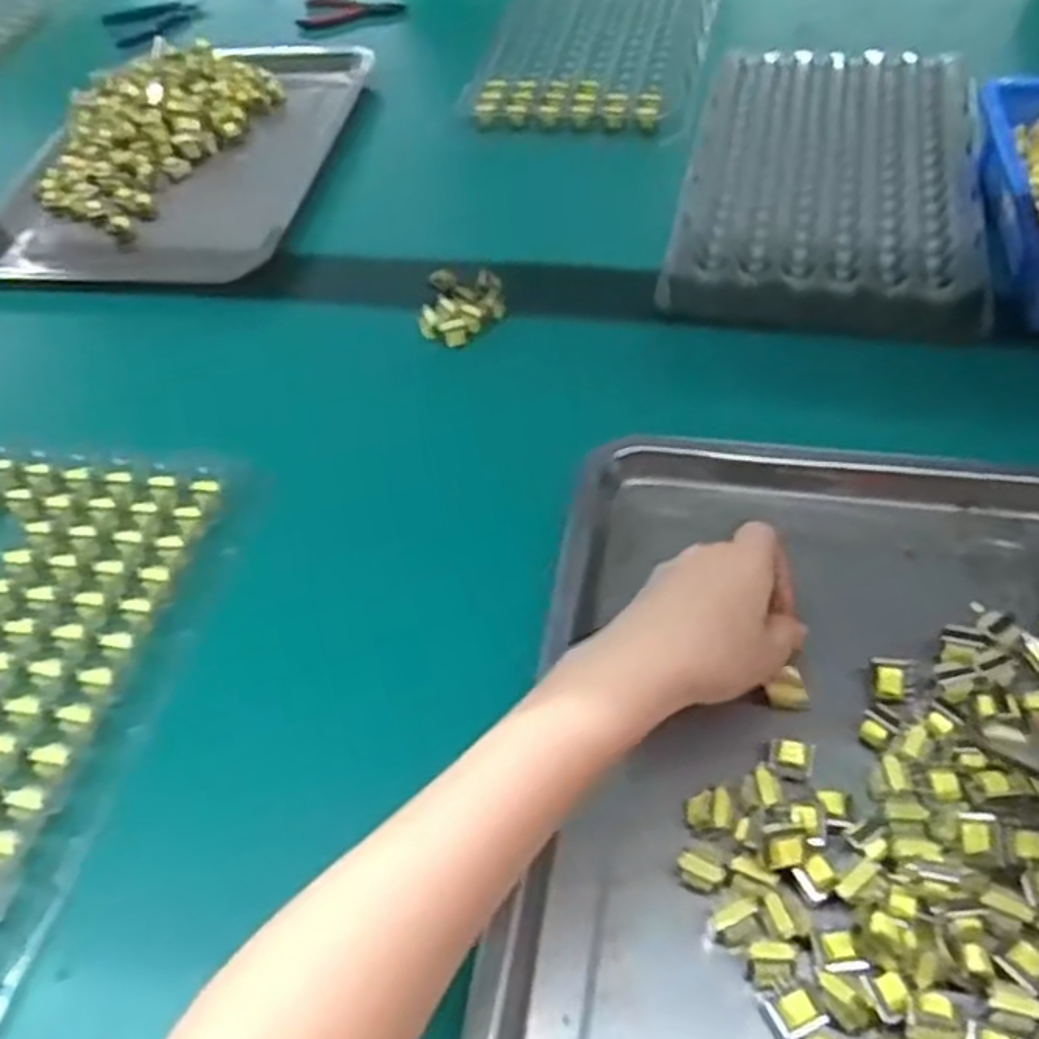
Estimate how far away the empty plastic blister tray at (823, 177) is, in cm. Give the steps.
Edge pixels: (654, 293), (992, 293)
Actual size ≈ 26.7 cm
Size in the image = 992 - 654 = 338 px
Focal length ≈ 930 px
Distance from the camera = focal length × actual size / size in the image = 930 × 26.7 / 338 = 73.5 cm
